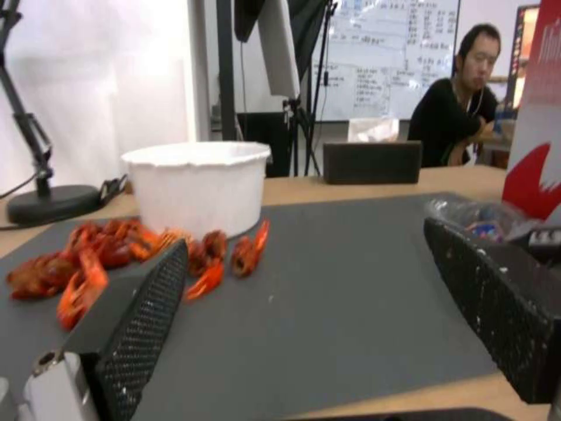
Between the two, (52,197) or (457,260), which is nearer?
(457,260)

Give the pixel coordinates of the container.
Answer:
(473, 213)

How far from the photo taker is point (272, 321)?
25.4cm

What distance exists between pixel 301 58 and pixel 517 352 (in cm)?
130.3

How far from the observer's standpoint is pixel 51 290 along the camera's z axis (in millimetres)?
289

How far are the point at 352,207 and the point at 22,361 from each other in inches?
18.48

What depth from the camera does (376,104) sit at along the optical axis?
258.3 centimetres

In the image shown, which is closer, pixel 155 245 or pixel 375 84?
pixel 155 245

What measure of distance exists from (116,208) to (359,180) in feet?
1.75

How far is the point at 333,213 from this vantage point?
0.51m

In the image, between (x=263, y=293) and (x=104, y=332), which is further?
(x=263, y=293)

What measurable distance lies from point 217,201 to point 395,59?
264.6 cm

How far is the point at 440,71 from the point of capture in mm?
2670

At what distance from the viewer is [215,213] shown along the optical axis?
38.2 centimetres

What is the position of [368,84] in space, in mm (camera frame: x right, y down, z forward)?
(789, -860, 2525)

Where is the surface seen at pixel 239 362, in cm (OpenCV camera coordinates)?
(-3.0, 8.4, 21.5)

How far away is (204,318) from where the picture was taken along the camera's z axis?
0.26 m

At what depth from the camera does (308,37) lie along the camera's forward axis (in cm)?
127.8
